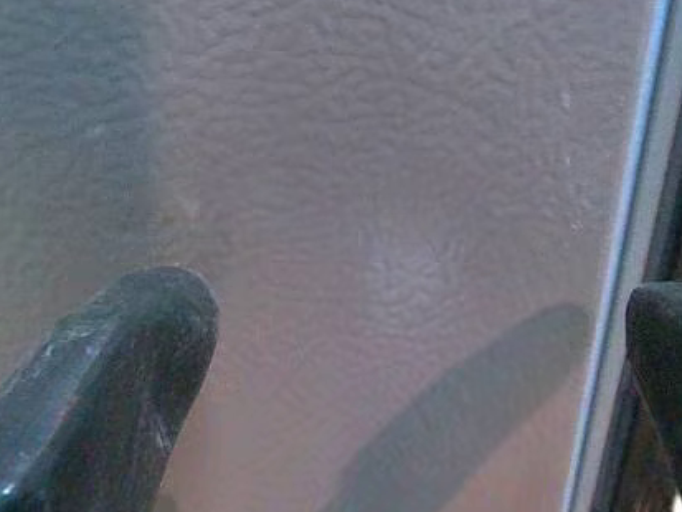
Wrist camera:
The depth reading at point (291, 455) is 147 millimetres.
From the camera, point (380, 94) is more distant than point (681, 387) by 26 millimetres.
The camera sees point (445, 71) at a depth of 110 millimetres.
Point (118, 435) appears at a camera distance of 72 millimetres.
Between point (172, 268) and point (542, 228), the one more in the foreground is point (172, 268).
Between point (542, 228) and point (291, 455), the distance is 72 millimetres.
